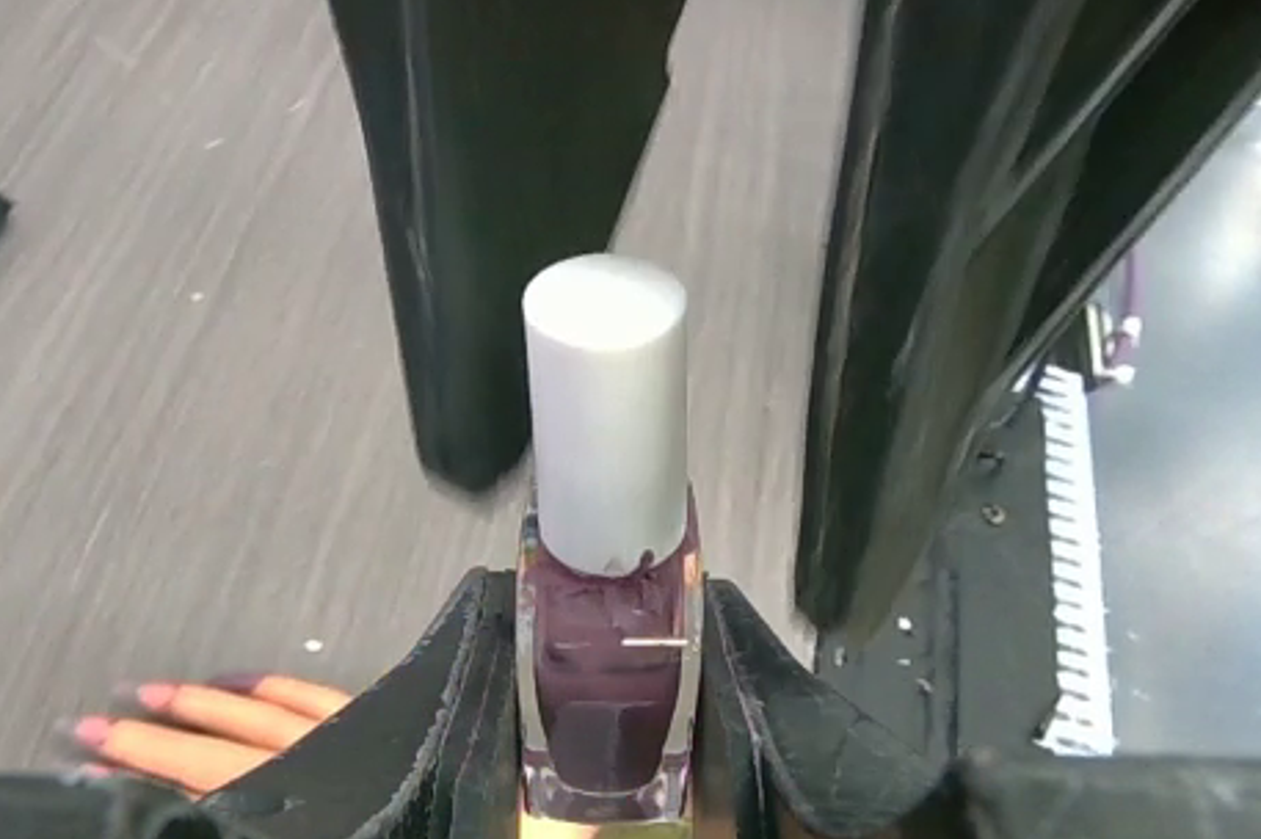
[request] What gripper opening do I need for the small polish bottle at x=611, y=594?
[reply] about 1.9 centimeters
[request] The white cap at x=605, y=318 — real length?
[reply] about 3.3 centimeters
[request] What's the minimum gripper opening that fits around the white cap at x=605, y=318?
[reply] about 1.5 centimeters
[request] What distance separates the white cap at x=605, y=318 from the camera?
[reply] about 9.9 centimeters
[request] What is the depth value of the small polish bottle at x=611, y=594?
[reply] about 11.5 centimeters
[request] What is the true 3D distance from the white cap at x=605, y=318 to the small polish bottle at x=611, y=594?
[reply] about 3.2 centimeters
